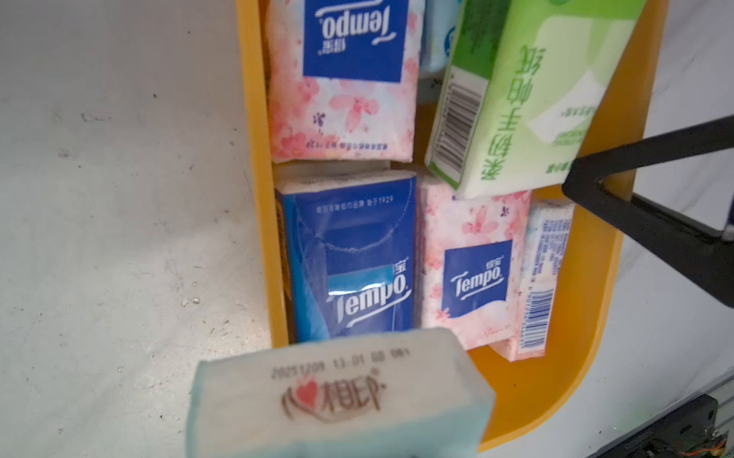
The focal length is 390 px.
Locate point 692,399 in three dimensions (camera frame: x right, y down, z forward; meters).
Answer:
(0.317, 0.160, 0.417)

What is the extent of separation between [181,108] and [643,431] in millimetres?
466

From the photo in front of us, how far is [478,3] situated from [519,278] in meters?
0.109

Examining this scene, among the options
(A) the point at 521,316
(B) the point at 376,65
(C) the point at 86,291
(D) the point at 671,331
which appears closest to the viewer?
(B) the point at 376,65

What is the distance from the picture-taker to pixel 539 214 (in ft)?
0.595

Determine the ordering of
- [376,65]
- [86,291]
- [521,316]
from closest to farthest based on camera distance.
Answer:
1. [376,65]
2. [86,291]
3. [521,316]

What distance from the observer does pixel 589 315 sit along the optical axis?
202 millimetres

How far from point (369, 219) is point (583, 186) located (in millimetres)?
101

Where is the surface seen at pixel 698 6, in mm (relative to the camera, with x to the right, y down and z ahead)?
(197, -125, 269)

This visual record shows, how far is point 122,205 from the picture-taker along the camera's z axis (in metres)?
0.153

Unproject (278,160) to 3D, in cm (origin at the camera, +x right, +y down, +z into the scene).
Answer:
(-3.1, -2.1, 13.0)

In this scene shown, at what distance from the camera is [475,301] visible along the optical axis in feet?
0.562

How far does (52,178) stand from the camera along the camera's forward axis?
139 millimetres

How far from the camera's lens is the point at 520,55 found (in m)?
0.120

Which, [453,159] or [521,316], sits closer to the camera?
[453,159]

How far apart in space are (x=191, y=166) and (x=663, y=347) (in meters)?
0.409

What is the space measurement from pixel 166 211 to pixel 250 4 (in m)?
0.095

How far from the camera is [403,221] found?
0.482 feet

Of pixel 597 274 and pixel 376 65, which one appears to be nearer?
pixel 376 65

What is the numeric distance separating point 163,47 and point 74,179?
0.061 metres

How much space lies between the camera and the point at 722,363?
1.375 ft

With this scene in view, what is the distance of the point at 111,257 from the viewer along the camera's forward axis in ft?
0.510

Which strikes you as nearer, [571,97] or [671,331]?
[571,97]
